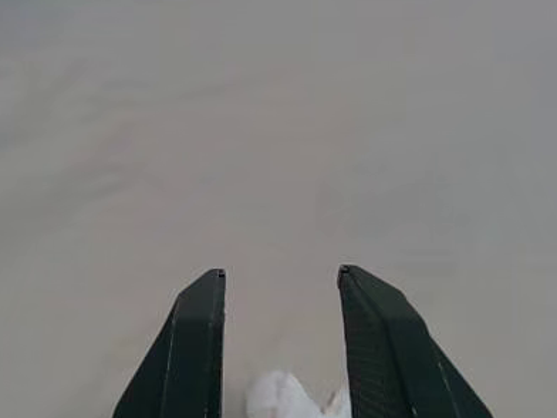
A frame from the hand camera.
Range to the spot at pixel (144, 101)? A rough figure will do.
The estimated depth of the spot at pixel (144, 101) from the camera is 45 cm.
For this image, determine the depth of the spot at pixel (242, 154). A rough figure will do.
Looking through the camera, the spot at pixel (242, 154) is about 42 cm away.
depth of the spot at pixel (382, 78)
A rough figure will do.
The camera is separated from the spot at pixel (382, 78) by 49 cm.
How far off is the spot at pixel (152, 201) from whoever took this picture? A rough figure will do.
Looking through the camera, the spot at pixel (152, 201) is about 39 cm away.
